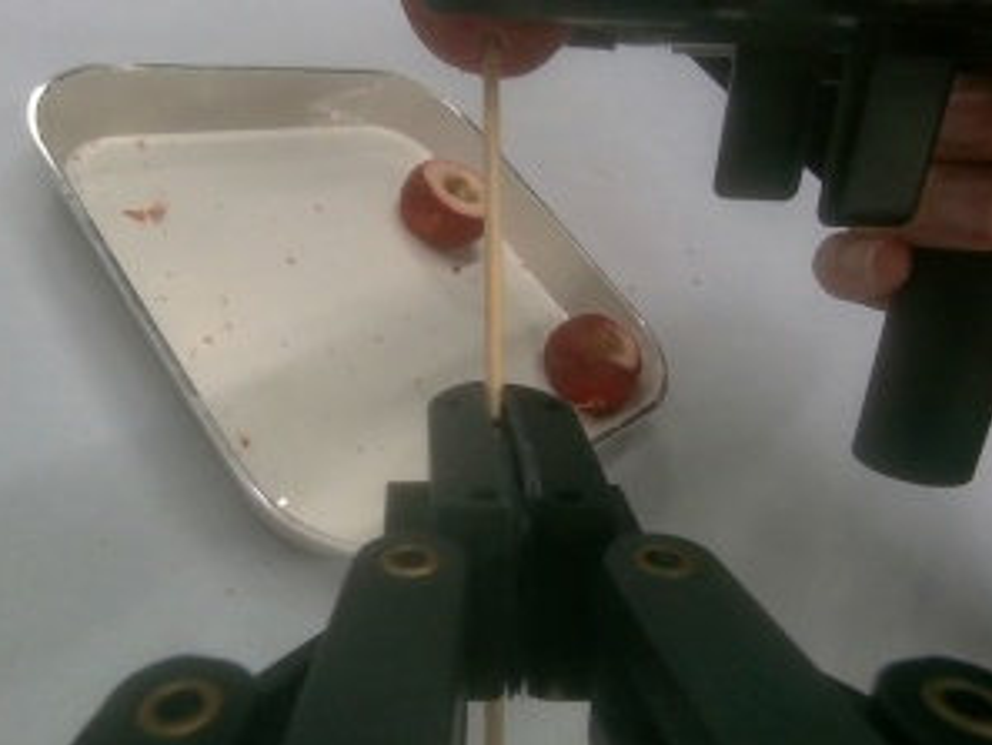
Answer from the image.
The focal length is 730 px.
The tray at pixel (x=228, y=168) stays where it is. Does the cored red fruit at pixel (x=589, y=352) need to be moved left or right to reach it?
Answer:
left
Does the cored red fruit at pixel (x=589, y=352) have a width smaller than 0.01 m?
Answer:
no
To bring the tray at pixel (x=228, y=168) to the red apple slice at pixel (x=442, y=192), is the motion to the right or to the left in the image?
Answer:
right
